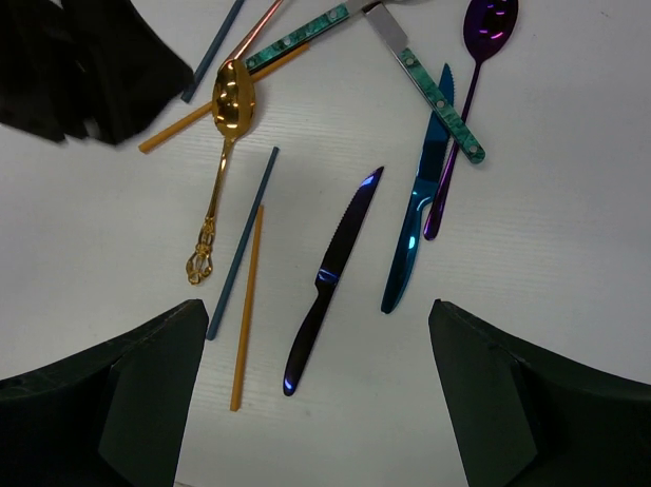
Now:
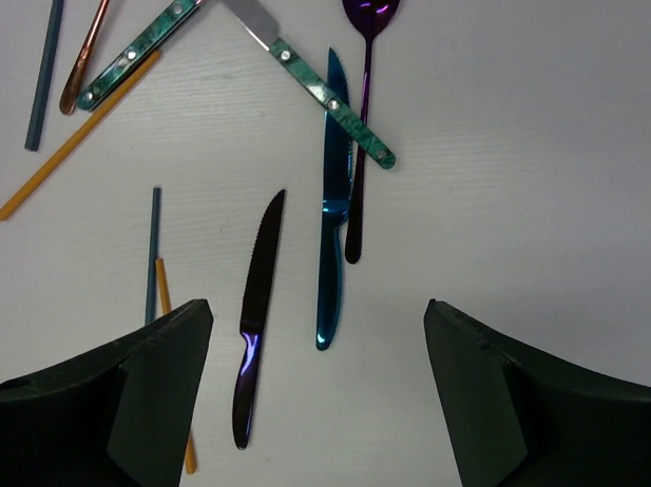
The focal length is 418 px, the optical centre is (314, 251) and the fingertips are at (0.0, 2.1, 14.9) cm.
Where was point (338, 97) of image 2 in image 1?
[445, 99]
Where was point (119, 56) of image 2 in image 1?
[277, 41]
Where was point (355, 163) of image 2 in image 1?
[448, 155]
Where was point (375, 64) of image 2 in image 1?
[480, 81]
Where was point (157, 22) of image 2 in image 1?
[314, 22]
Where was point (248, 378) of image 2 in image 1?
[311, 328]
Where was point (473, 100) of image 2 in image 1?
[558, 121]
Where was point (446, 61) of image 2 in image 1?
[540, 88]
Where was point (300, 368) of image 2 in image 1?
[361, 325]
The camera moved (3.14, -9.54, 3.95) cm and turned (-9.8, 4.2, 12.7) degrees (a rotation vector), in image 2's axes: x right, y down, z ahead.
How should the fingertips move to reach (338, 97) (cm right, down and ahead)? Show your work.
Match in image 1: (445, 99)
Lens distortion: small
Corrected for the turn = (445, 99) rotated by (9.8, -4.2, -12.7) degrees = (375, -8)
Shift in y = -8 − 97 = -105 px
Pixels from centre = -8 − 251 = -259 px
Depth = (focal length × move down − pixels from centre × move ahead) / shift = (418 × (-9.54) − (-259) × 3.95) / (-105) = (-3987.72 − (-1023.05)) / (-105) = -2964.67 / (-105) = 28.2 cm
Right of the camera = (x − centre x) × depth / focal length = (338 − 314) × 28.2 / 418 = 1.6 cm
Down from the camera = (y − centre y) × depth / focal length = (97 − 251) × 28.2 / 418 = -10.4 cm
Offset = (right, down, depth) − fingertips = (1.6, -10.4, 28.2) − (0.0, 2.1, 14.9) = (1.6, -12.5, 13.3) cm
If I closed now, would that point be between the fingertips? no
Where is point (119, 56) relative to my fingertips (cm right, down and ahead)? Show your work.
Match in image 1: (277, 41)
Lens distortion: small
Corrected for the turn = (277, 41) rotated by (9.8, -4.2, -12.7) degrees = (181, -42)
Shift in y = -42 − 56 = -98 px
Pixels from centre = -42 − 251 = -293 px
Depth = (focal length × move down − pixels from centre × move ahead) / shift = (418 × (-9.54) − (-293) × 3.95) / (-98) = (-3987.72 − (-1157.35)) / (-98) = -2830.37 / (-98) = 28.9 cm
Right of the camera ≈ -13.7 cm
Down from the camera ≈ -13.7 cm
Offset = (right, down, depth) − fingertips = (-13.7, -13.7, 28.9) − (0.0, 2.1, 14.9) = (-13.7, -15.8, 14.0) cm
If I closed now, would that point be between the fingertips? no
